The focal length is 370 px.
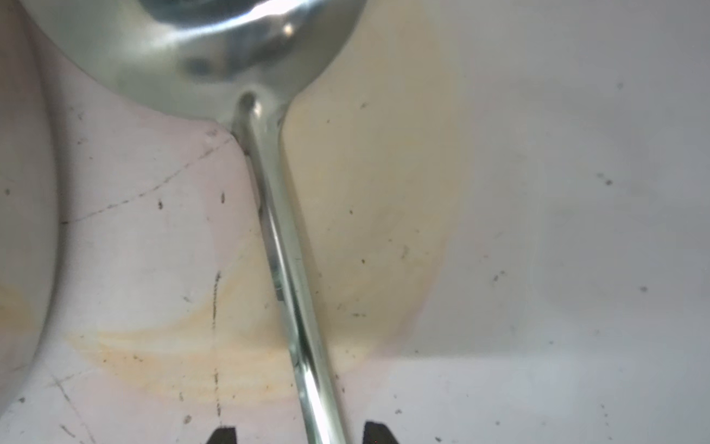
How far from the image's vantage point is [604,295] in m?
0.120

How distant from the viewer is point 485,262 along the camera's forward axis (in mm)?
116

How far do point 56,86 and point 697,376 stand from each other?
0.681 feet

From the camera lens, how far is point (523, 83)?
109 mm

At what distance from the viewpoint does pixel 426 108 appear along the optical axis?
0.108 m

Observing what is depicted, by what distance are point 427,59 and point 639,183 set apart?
6.7cm

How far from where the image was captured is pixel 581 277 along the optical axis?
0.119 metres

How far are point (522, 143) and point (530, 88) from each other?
1.3 centimetres

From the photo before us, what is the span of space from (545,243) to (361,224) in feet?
0.174

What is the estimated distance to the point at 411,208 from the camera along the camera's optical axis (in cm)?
11.1

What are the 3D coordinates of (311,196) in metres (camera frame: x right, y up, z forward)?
(-0.014, 0.007, 0.108)

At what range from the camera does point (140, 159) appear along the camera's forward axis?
4.02 inches

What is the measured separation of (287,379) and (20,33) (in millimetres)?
123

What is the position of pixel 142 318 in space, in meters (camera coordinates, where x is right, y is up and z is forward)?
(-0.070, -0.030, 0.109)

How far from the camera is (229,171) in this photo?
10.5cm

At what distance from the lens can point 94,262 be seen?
0.105 meters

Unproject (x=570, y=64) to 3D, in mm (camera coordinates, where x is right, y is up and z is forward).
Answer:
(55, 39, 109)

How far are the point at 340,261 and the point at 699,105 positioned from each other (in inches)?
4.02
